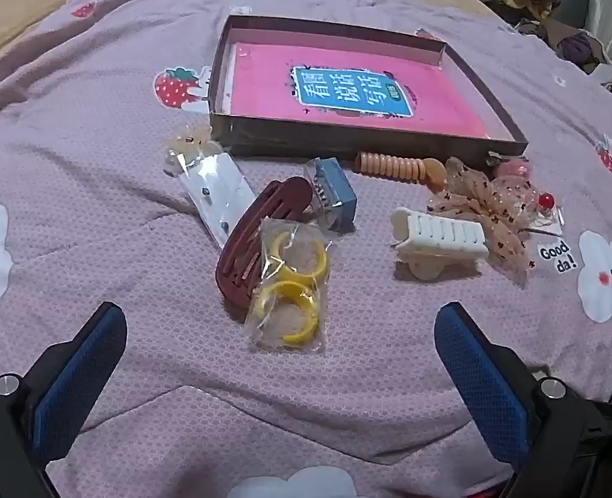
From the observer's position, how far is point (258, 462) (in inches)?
7.38

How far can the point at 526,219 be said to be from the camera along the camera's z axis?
273 mm

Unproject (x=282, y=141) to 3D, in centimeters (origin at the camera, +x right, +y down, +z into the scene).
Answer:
(-1.8, -8.4, 28.4)

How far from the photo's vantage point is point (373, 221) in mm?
273

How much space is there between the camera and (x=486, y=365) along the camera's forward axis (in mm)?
83

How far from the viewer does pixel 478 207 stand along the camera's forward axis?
279mm

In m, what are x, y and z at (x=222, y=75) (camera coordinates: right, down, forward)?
(-0.081, -0.170, 0.334)

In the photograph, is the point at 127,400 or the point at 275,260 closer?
the point at 127,400

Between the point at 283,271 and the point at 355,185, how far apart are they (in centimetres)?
10.7

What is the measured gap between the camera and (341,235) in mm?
261

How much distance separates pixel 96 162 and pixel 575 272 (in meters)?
0.421

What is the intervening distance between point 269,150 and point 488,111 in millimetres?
265

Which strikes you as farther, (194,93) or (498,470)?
(194,93)

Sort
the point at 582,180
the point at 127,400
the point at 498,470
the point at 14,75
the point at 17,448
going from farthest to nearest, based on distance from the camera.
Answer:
the point at 582,180
the point at 14,75
the point at 498,470
the point at 127,400
the point at 17,448

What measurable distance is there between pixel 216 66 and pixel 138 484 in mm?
335

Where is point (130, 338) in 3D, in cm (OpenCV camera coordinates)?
(-9.8, 5.3, 19.3)

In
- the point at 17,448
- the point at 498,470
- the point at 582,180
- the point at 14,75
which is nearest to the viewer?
the point at 17,448

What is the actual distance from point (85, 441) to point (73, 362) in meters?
0.141

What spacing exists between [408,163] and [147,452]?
0.278 metres

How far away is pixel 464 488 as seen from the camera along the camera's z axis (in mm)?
220

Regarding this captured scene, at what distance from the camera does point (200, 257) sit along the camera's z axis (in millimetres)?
233

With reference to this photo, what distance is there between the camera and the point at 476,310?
9.56 inches

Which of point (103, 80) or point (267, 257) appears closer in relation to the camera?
point (267, 257)
